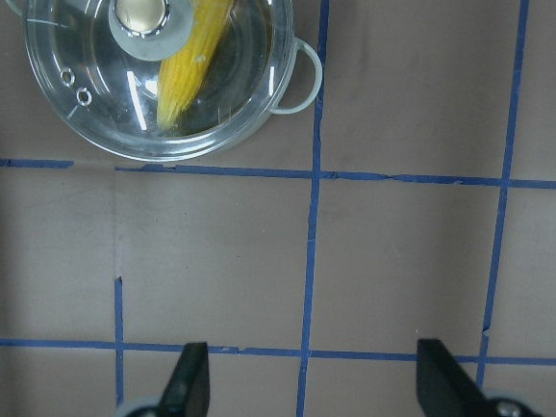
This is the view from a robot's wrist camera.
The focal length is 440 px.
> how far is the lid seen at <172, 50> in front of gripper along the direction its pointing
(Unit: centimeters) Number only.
22.2
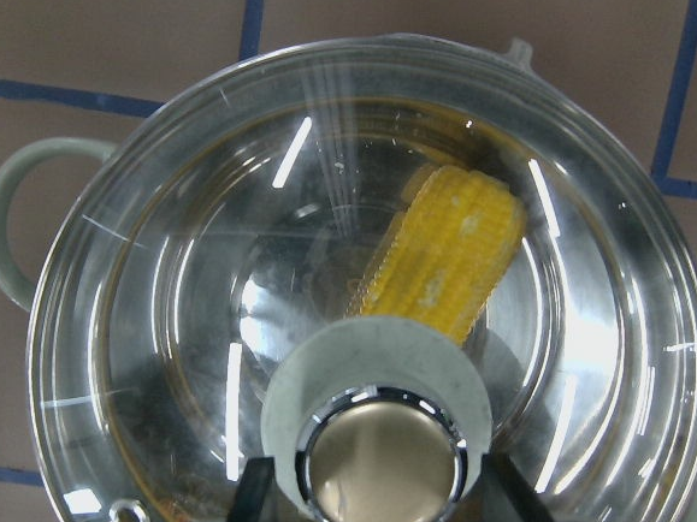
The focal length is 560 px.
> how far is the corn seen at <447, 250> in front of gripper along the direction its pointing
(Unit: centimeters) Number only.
8.0
